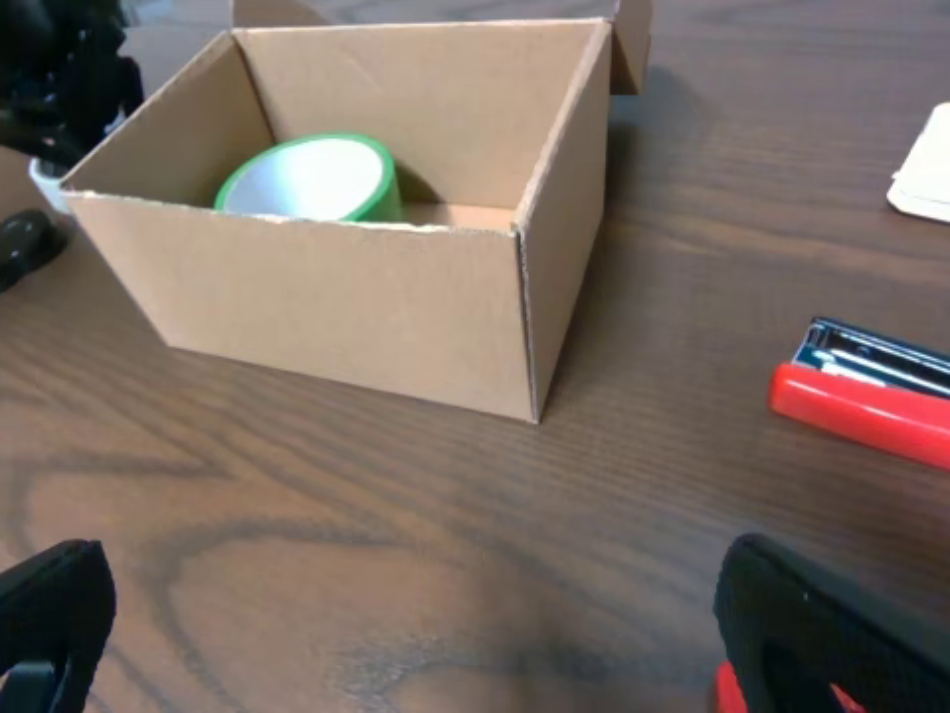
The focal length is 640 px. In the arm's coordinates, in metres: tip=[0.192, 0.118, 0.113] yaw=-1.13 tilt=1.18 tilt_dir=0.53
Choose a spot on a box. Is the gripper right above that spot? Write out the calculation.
Box: at (418, 309)
Spot straight below the gripper: below the picture
Gap right in the picture ≈ -0.011 m
Gap up in the picture ≈ 0.122 m
Picture right, in the arm's axes = (cos(yaw), sin(yaw)) = (cos(-1.13), sin(-1.13)) = (0.427, -0.904)
Picture up, in the arm's axes = (-sin(yaw), cos(yaw)) = (0.904, 0.427)
Move = gap right · picture right + gap up · picture up = -0.011 · (0.427, -0.904) + 0.122 · (0.904, 0.427) = (0.106, 0.062) m
Goal = tip + move = (0.192, 0.118) + (0.106, 0.062) = (0.298, 0.180) m
Distance to move = √(0.106² + 0.062²) = 0.123 m
Lined up (within 0.02 m)? 0.123 ≥ 0.02, so no
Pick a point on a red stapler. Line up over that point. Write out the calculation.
Red stapler: at (883, 393)
Spot straight below the gripper: below the picture
Gap right in the picture ≈ 0.140 m
Gap up in the picture ≈ 0.098 m
Picture right, in the arm's axes = (cos(yaw), sin(yaw)) = (cos(-1.13), sin(-1.13)) = (0.427, -0.904)
Picture up, in the arm's axes = (-sin(yaw), cos(yaw)) = (0.904, 0.427)
Move = gap right · picture right + gap up · picture up = 0.140 · (0.427, -0.904) + 0.098 · (0.904, 0.427) = (0.148, -0.085) m
Goal = tip + move = (0.192, 0.118) + (0.148, -0.085) = (0.340, 0.033) m
Distance to move = √(0.148² + (-0.085)²) = 0.171 m
Lined up before the move (within 0.02 m)? 0.171 ≥ 0.02, so no
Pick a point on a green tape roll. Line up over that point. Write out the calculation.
Green tape roll: at (325, 177)
Spot straight below the gripper: below the picture
Gap right in the picture ≈ -0.064 m
Gap up in the picture ≈ 0.251 m
Picture right, in the arm's axes = (cos(yaw), sin(yaw)) = (cos(-1.13), sin(-1.13)) = (0.427, -0.904)
Picture up, in the arm's axes = (-sin(yaw), cos(yaw)) = (0.904, 0.427)
Move = gap right · picture right + gap up · picture up = -0.064 · (0.427, -0.904) + 0.251 · (0.904, 0.427) = (0.200, 0.165) m
Goal = tip + move = (0.192, 0.118) + (0.200, 0.165) = (0.392, 0.283) m
Distance to move = √(0.200² + 0.165²) = 0.259 m
Lined up before the move (within 0.02 m)? 0.259 ≥ 0.02, so no
